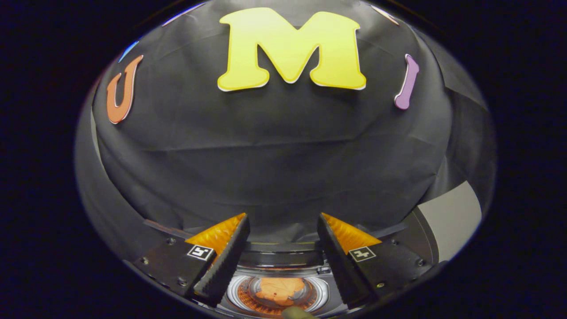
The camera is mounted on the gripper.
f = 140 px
1. From where this photo was taken, how far away is the spot at pixel (244, 188)? (in centimetres) Number only.
48.5
2. Please report the distance between the lens and the spot at pixel (206, 72). (in centimetres) Number only.
23.6
3. From the camera's point of view, is the spot at pixel (366, 103) or the spot at pixel (189, 187) farther away?
spot at pixel (189, 187)
